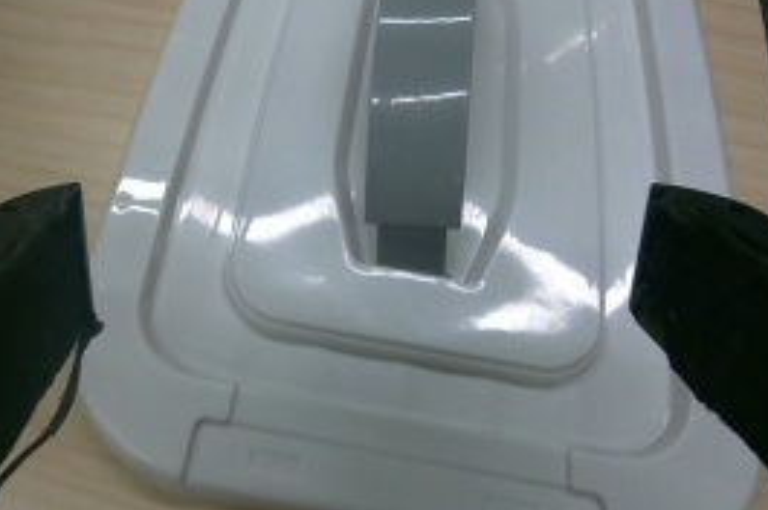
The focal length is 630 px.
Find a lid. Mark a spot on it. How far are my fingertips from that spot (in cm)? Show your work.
Where the fingertips would meet: at (355, 216), depth ≈ 11.2 cm
Lid: at (273, 39), depth ≈ 21.8 cm
Forward = object depth − fingertip depth = 21.8 − 11.2 = 10.6 cm
Right of the fingertips ≈ -2.0 cm
Down from the fingertips ≈ -5.3 cm
Straight-line distance = √(forward² + right² + down²) = √(10.6² + (-2.0)² + (-5.3)²) = 12.0 cm
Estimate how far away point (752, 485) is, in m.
0.140
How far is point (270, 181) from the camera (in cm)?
18.7
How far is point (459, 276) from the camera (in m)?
0.168
